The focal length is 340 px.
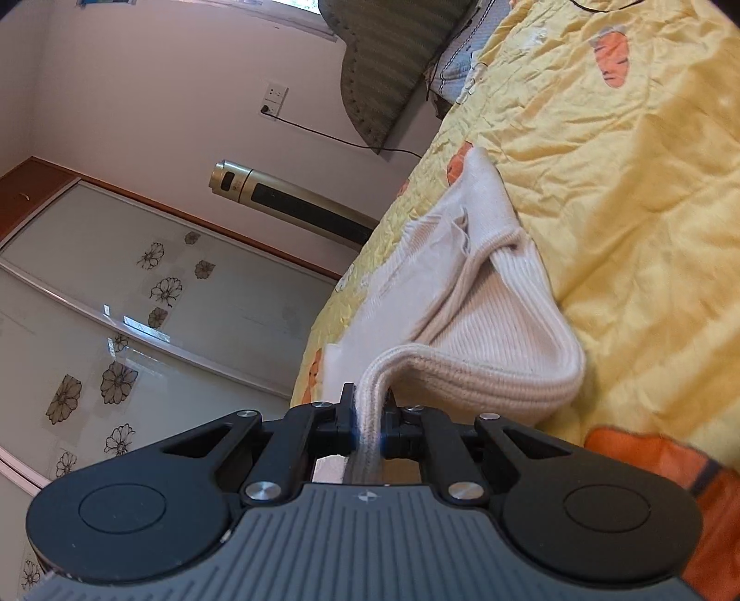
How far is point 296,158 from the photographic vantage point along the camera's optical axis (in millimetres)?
1442

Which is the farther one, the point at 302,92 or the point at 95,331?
the point at 302,92

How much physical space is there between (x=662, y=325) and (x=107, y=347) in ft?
4.841

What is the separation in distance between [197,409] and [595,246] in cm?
126.8

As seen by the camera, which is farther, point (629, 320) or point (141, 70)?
point (141, 70)

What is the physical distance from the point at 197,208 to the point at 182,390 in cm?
100.2

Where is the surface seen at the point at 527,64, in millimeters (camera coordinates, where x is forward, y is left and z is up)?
(347, -222, 341)

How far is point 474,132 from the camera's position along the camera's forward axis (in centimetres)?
44.7

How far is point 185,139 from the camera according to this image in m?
1.369

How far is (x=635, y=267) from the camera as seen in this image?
154mm

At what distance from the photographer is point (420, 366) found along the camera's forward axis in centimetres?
12.1

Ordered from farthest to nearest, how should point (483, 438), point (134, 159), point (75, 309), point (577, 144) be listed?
point (134, 159) > point (75, 309) > point (577, 144) > point (483, 438)

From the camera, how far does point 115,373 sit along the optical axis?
1016 mm

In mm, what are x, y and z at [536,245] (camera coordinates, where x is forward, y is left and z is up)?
(249, -136, 53)

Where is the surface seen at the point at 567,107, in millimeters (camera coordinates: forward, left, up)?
(248, -194, 196)

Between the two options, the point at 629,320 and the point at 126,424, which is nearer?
the point at 629,320

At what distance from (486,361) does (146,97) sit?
1865 mm

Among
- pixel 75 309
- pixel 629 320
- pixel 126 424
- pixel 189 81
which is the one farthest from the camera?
pixel 189 81

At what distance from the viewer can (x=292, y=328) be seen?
1538mm

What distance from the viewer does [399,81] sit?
3.789 ft

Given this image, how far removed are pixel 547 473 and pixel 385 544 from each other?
0.038 metres

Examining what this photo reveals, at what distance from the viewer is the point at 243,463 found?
0.242 ft

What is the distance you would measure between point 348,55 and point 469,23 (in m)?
0.495
